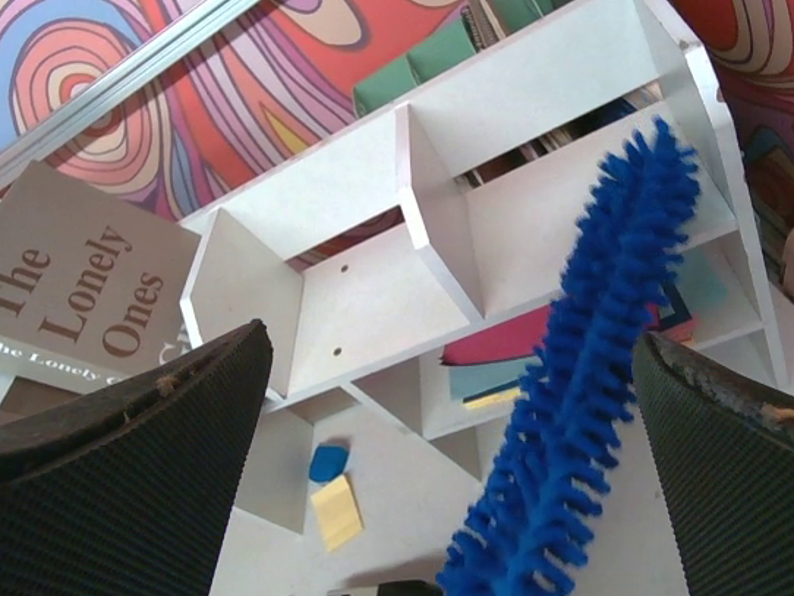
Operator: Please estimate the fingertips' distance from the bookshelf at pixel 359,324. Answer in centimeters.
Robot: Distance is 35.1 cm.
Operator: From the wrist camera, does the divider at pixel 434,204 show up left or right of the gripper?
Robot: It's left for the divider at pixel 434,204.
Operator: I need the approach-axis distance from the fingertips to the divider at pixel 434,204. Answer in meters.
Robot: About 0.215 m, forward only.
